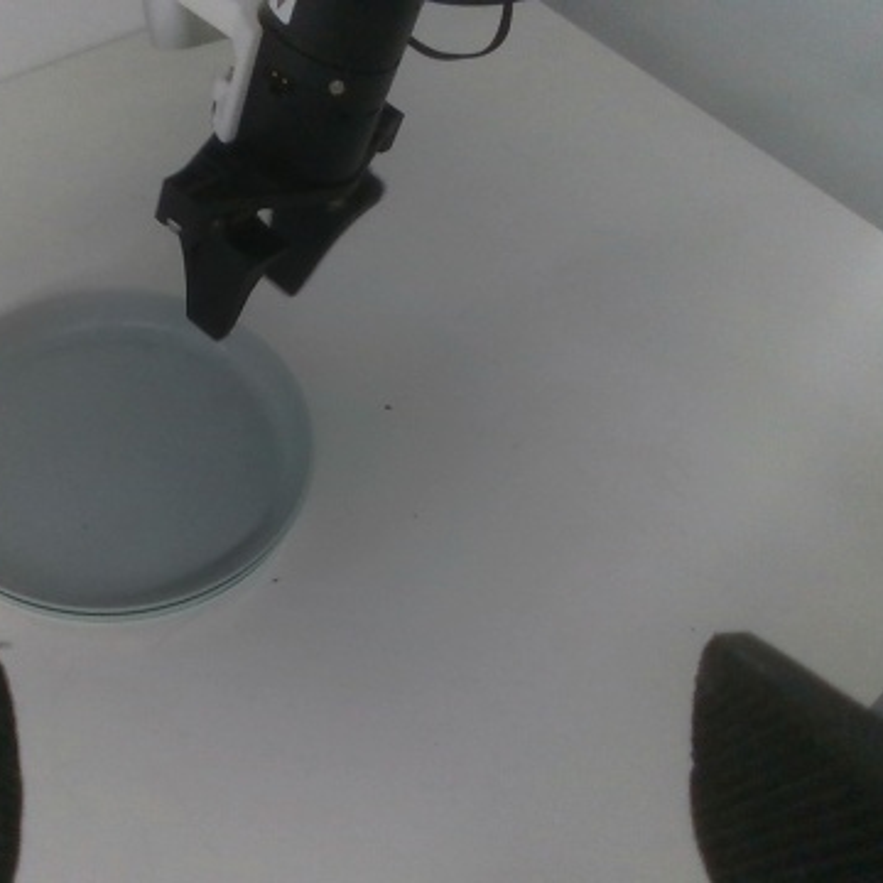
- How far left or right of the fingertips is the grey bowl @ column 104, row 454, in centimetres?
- left: 10.6 cm
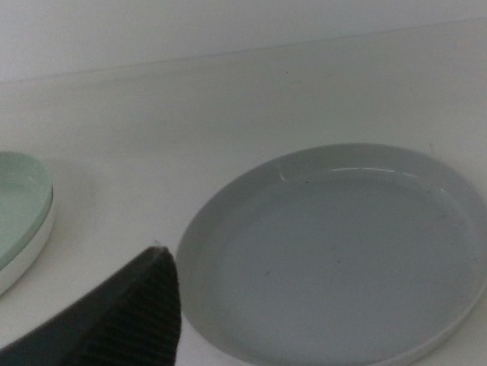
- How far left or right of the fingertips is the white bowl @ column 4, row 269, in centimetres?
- left: 20.1 cm
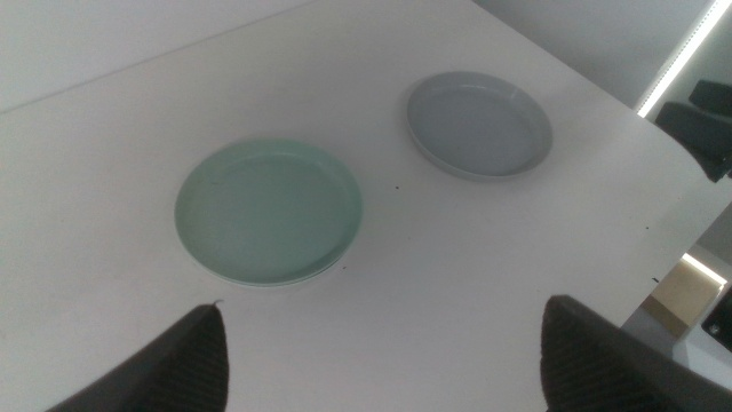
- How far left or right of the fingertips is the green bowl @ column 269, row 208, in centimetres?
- left: 10.4 cm
